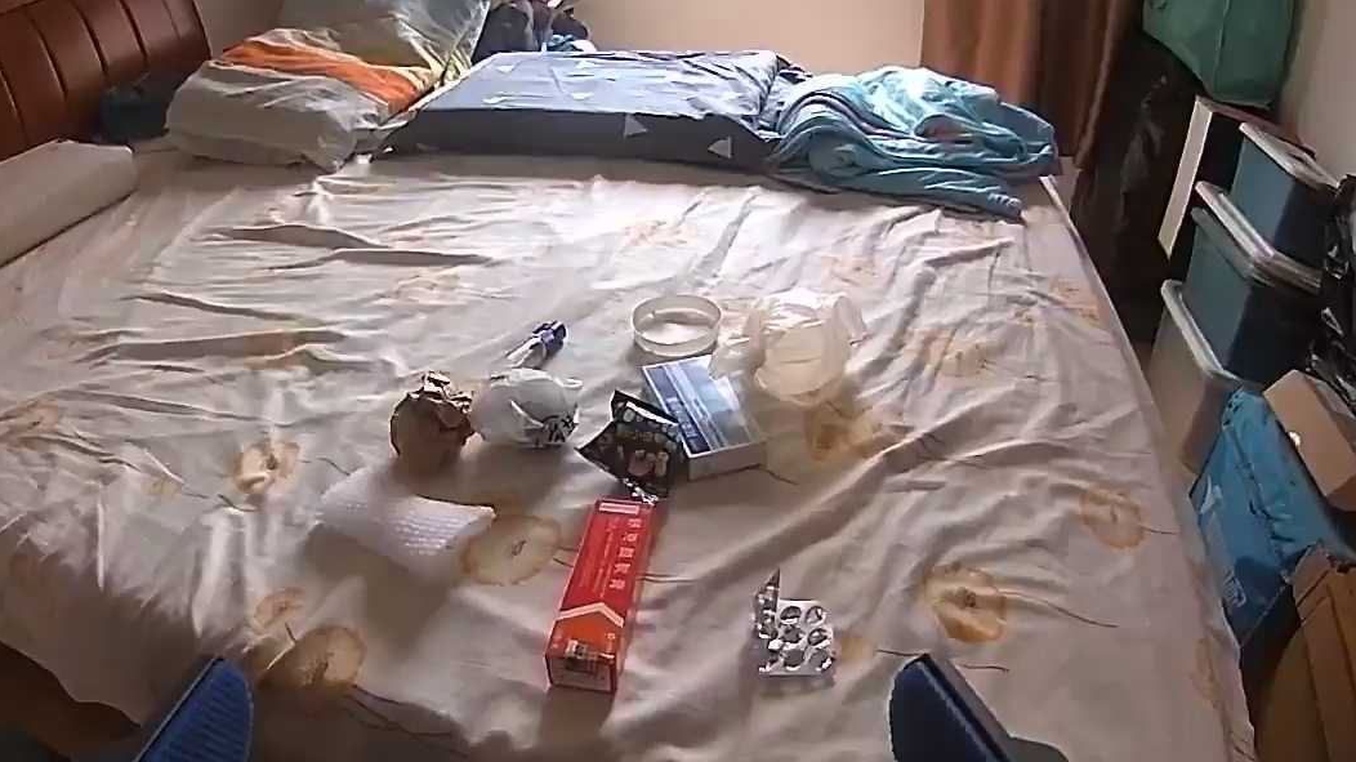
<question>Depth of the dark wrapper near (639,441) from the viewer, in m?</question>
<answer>Roughly 0.603m.</answer>
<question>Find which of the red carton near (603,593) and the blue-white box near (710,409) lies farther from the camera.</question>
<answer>The blue-white box is further.</answer>
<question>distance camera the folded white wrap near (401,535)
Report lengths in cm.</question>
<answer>About 55.0cm.</answer>
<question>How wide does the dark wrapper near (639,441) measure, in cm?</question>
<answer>The dark wrapper near (639,441): about 7.3cm.</answer>
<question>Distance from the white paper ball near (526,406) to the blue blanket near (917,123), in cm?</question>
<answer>I'd say 91.6cm.</answer>
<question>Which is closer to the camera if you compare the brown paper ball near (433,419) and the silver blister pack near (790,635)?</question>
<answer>The silver blister pack is nearer.</answer>
